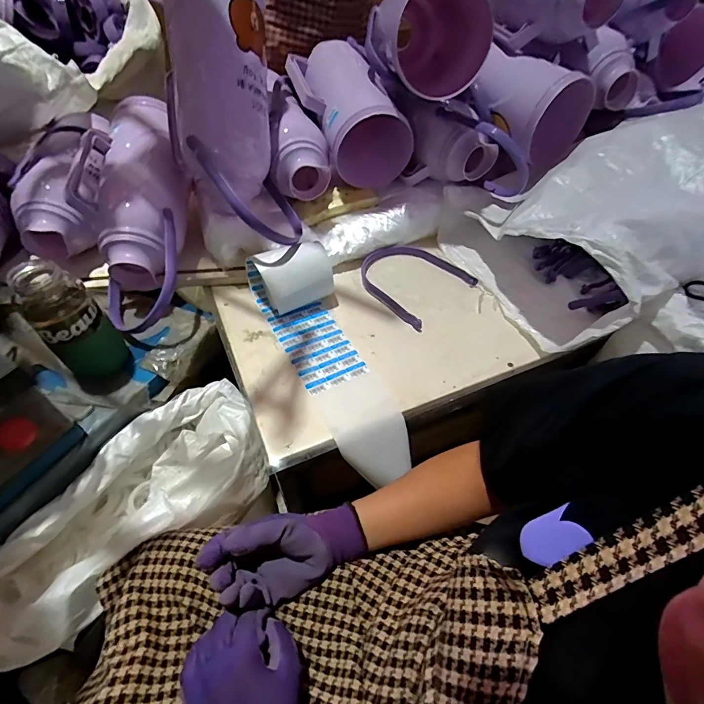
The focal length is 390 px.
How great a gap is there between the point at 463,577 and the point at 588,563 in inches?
3.81

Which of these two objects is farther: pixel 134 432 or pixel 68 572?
pixel 134 432

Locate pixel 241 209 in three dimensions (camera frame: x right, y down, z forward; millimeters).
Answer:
(-166, -215, 583)

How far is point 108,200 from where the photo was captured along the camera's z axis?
65.6 centimetres

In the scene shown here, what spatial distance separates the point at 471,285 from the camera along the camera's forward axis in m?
0.802

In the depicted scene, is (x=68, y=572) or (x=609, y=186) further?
(x=609, y=186)

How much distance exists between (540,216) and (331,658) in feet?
2.486

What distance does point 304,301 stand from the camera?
680mm

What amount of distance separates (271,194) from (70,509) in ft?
1.993

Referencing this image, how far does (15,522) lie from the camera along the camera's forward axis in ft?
1.726

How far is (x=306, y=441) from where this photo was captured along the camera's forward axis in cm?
54.8

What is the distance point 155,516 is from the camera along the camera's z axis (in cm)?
52.6

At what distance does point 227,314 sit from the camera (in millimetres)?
690

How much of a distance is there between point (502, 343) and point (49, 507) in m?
0.730

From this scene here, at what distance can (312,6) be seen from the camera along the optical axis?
1.195 meters

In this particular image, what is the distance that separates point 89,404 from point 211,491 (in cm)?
22.4

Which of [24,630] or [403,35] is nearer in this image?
[24,630]

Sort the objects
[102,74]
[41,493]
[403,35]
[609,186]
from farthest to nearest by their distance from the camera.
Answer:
[102,74]
[403,35]
[609,186]
[41,493]

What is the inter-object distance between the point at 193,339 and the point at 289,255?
0.222m

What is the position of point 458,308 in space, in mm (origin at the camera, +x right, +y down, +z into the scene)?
(208, -84, 755)

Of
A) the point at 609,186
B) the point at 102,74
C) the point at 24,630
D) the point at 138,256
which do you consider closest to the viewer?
the point at 24,630

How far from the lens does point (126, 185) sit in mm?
653

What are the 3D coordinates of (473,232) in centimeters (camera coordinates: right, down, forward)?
(26.7, -26.4, 85.7)
